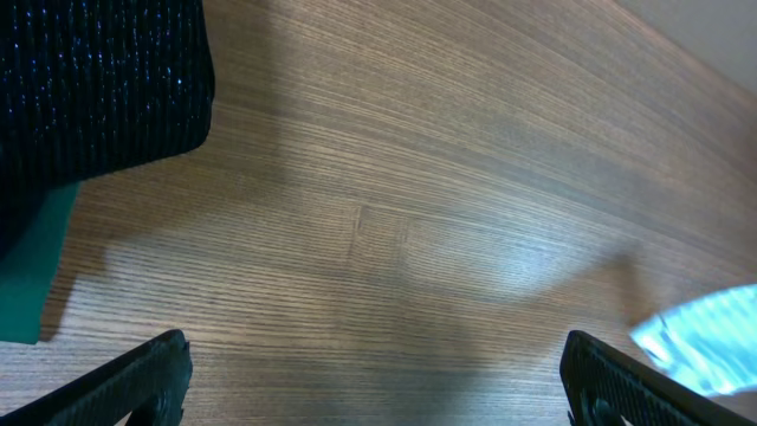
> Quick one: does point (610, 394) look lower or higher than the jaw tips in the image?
Lower.
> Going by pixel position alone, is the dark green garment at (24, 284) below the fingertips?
No.
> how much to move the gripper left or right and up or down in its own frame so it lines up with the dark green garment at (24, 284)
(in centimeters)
Left: 15.5 centimeters, down: 2.9 centimeters.
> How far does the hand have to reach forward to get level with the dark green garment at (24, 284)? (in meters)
0.065 meters.
